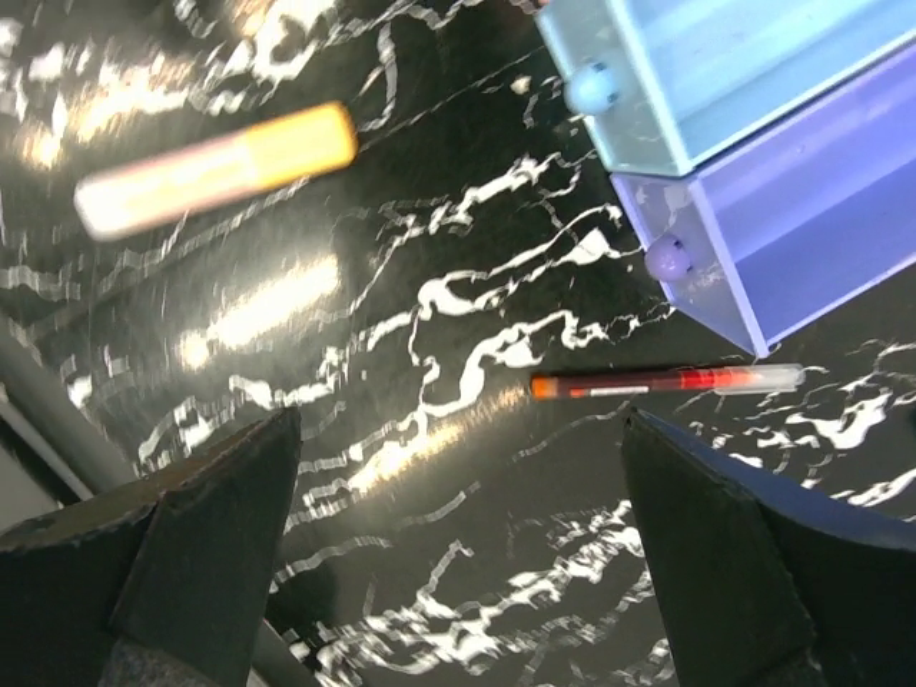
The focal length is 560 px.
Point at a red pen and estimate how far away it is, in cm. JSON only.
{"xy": [752, 378], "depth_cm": 28.8}
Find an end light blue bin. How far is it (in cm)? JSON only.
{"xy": [676, 79], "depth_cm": 24.3}
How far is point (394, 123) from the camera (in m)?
0.245
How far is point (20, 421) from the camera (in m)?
0.274
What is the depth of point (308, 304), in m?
0.266
